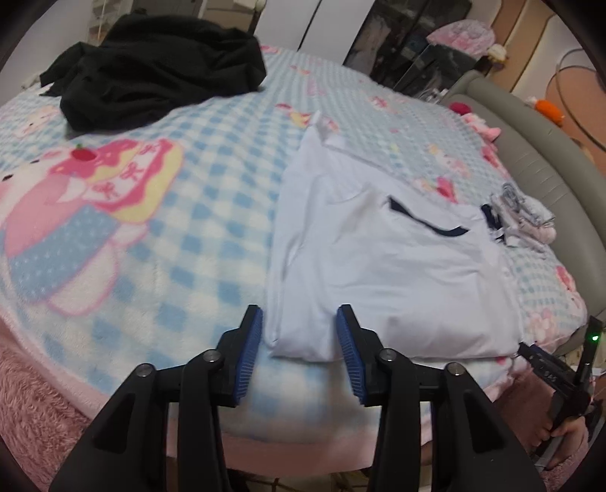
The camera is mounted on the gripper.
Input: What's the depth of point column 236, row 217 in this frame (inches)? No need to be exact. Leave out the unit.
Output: 7
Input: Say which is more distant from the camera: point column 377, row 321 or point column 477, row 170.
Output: point column 477, row 170
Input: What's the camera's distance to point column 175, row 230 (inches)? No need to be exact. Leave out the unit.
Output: 5
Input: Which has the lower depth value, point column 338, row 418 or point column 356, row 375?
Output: point column 356, row 375
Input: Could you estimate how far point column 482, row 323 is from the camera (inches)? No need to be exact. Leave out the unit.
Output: 6
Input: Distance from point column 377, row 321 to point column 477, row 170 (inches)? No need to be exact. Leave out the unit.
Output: 30
